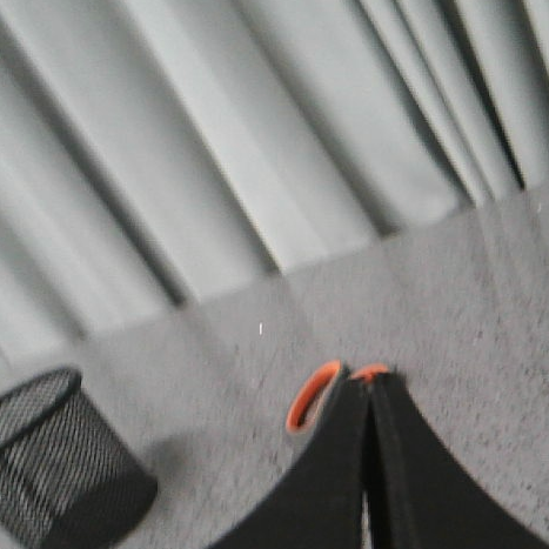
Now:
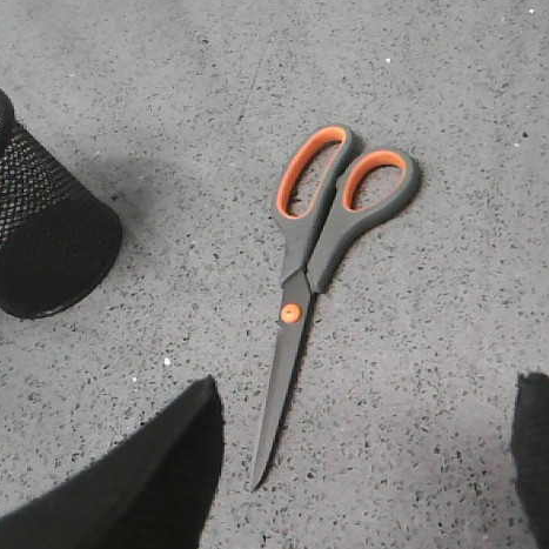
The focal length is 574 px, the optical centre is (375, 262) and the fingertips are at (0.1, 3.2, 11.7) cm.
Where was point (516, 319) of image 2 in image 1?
[496, 452]
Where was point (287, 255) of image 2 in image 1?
[295, 457]
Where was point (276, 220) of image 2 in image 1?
[287, 439]
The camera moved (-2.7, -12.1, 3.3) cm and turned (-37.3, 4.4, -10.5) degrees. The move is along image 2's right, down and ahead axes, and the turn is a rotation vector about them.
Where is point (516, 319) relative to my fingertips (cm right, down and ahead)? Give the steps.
Match in image 1: (496, 452)
Lens distortion: small
Corrected for the turn = (496, 452) rotated by (37.3, -4.4, 10.5) degrees = (448, 82)
Disparity in y = 82 − 319 = -237 px
Pixels from centre = 82 − 262 = -180 px
Depth = (focal length × move down − pixels from centre × move ahead) / disparity = (574 × (-12.1) − (-180) × 3.3) / (-237) = (-6945.4 − (-594)) / (-237) = -6351.4 / (-237) = 26.8 cm
Right of the camera = (x − centre x) × depth / focal length = (516 − 375) × 26.8 / 574 = 6.6 cm
Down from the camera = (y − centre y) × depth / focal length = (319 − 262) × 26.8 / 574 = 2.7 cm
Offset = (right, down, depth) − fingertips = (6.6, 2.7, 26.8) − (0.1, 3.2, 11.7) = (6.5, -0.5, 15.1) cm
Would the fingertips close on that exact spot? no
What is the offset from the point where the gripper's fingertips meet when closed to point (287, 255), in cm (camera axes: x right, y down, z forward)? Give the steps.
Match in image 1: (295, 457)
Lens distortion: small
Corrected for the turn = (295, 457) rotated by (37.3, -4.4, 10.5) degrees = (248, 48)
Disparity in y = 48 − 255 = -207 px
Pixels from centre = 48 − 262 = -214 px
Depth = (focal length × move down − pixels from centre × move ahead) / disparity = (574 × (-12.1) − (-214) × 3.3) / (-207) = (-6945.4 − (-706.2)) / (-207) = -6239.2 / (-207) = 30.1 cm
Right of the camera = (x − centre x) × depth / focal length = (287 − 375) × 30.1 / 574 = -4.6 cm
Down from the camera = (y − centre y) × depth / focal length = (255 − 262) × 30.1 / 574 = -0.4 cm
Offset = (right, down, depth) − fingertips = (-4.6, -0.4, 30.1) − (0.1, 3.2, 11.7) = (-4.7, -3.6, 18.4) cm
Would the fingertips close on that exact spot? no
